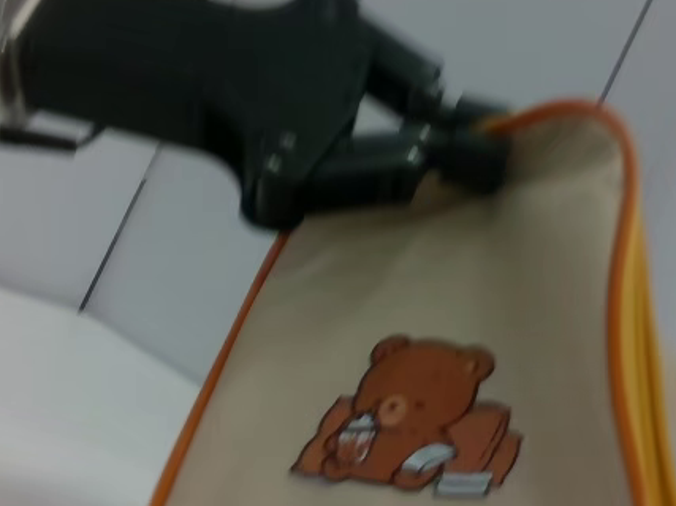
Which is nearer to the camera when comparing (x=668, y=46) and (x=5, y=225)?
(x=668, y=46)

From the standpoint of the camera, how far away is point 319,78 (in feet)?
0.91

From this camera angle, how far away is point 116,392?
2.430 feet

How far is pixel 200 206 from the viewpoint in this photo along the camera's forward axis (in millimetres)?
893

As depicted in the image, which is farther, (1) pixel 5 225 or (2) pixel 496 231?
(1) pixel 5 225

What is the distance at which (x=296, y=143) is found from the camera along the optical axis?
262mm

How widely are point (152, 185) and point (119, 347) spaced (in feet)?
0.51

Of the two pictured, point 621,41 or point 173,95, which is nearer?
point 173,95

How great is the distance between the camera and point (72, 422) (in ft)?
2.06

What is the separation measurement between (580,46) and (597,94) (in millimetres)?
43

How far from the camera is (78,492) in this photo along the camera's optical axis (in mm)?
532

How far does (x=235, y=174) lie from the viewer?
0.27m

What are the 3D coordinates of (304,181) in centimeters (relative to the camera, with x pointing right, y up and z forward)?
(-0.9, 1.9, 25.8)

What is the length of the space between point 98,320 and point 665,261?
54.1 cm

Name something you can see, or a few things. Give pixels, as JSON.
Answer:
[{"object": "bag", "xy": [532, 343]}]

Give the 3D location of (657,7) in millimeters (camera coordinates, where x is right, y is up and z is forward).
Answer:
(227, 175, 675)

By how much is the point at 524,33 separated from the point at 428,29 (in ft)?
0.30

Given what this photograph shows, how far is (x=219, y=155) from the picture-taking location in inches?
10.88
